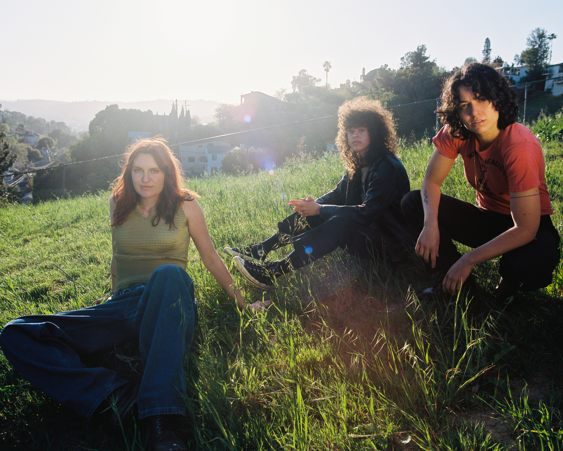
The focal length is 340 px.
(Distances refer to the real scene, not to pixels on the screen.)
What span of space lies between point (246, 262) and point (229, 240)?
1.33 meters

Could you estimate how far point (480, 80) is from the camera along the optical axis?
6.07 feet

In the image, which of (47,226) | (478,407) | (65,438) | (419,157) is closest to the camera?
(478,407)

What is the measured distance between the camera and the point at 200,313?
2.15m

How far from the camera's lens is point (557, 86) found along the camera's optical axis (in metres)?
36.3

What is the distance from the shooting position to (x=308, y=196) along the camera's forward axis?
4.83m

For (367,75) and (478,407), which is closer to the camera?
(478,407)

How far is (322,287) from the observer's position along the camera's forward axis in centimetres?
257

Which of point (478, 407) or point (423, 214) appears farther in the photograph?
point (423, 214)

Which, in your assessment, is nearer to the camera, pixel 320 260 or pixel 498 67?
pixel 498 67

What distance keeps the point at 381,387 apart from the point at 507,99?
1.69m

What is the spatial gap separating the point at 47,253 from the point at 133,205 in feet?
12.0

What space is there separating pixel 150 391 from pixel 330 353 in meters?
0.90

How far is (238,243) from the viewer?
3.85 metres

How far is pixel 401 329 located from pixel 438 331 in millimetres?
198

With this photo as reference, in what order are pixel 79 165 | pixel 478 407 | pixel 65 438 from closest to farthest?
pixel 478 407 < pixel 65 438 < pixel 79 165

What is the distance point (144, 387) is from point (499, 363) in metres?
1.69

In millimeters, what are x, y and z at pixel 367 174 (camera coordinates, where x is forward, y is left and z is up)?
(2927, -754, 450)

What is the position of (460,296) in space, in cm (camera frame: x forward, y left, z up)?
(193, -104, -41)

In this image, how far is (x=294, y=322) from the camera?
217 cm

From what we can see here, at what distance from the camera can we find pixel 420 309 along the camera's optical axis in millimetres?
2013

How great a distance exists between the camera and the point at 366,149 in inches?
115

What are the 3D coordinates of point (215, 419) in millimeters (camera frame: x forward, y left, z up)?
(1463, 280, -826)
